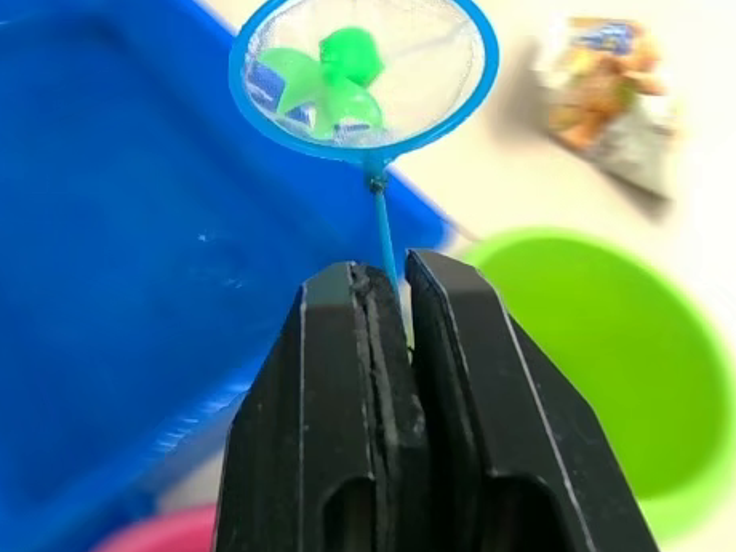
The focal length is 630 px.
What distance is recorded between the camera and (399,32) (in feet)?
0.574

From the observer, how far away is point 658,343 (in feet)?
0.834

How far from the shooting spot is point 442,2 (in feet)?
0.580

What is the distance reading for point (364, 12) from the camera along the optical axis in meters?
0.179

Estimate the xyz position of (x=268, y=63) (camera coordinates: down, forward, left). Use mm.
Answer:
(-62, 177, 29)

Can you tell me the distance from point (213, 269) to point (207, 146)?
7.6cm

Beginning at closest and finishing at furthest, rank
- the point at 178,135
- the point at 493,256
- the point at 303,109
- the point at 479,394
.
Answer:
1. the point at 479,394
2. the point at 303,109
3. the point at 493,256
4. the point at 178,135

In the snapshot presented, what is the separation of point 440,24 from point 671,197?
0.950 ft

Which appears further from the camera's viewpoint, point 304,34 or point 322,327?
point 304,34

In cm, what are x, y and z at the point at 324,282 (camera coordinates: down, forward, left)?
(0.1, 8.0, 0.6)

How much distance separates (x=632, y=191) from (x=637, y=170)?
14 millimetres

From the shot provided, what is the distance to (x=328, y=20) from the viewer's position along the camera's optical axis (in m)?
0.180

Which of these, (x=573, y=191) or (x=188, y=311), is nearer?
(x=188, y=311)

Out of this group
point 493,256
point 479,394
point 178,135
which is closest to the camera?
point 479,394

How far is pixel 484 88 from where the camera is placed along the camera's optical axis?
16.9 centimetres

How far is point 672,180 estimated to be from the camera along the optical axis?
0.407 m

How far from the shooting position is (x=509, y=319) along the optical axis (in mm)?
72

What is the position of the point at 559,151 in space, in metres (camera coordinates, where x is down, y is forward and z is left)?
(-0.082, 0.411, -0.125)

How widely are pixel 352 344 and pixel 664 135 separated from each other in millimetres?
376

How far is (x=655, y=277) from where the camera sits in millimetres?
250

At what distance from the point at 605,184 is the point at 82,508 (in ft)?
1.137
